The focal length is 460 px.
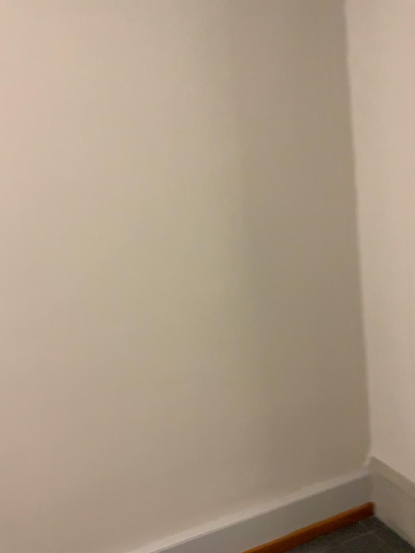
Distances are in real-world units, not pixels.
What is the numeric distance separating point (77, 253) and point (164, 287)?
13.1 inches

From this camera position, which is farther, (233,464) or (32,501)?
(233,464)

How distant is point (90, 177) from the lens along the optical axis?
5.12ft

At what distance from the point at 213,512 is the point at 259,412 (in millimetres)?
434

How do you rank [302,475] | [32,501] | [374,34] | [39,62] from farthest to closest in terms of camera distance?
1. [302,475]
2. [374,34]
3. [32,501]
4. [39,62]

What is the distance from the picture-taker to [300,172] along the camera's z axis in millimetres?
1838

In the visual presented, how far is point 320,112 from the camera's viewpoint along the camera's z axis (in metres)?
1.85

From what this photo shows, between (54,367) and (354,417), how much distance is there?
1316 millimetres

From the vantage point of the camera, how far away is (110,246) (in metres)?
1.60

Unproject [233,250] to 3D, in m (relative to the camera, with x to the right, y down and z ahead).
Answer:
(0.10, -0.08, 1.77)

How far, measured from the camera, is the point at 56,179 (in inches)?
59.8

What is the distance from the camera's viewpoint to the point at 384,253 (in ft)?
6.20

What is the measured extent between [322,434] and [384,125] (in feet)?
4.30

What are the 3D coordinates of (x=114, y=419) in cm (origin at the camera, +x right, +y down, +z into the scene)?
(-33, 54, 166)

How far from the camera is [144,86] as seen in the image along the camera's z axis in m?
1.60

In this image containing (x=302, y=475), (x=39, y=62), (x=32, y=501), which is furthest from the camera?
(x=302, y=475)

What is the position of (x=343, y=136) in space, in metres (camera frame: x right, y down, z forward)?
(0.57, -0.56, 1.90)

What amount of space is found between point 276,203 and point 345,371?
2.64ft

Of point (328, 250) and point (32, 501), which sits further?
point (328, 250)

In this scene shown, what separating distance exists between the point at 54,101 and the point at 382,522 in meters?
2.22

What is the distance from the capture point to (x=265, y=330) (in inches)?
72.6

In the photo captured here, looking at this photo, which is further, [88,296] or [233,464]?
[233,464]

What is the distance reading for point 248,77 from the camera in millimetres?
1729
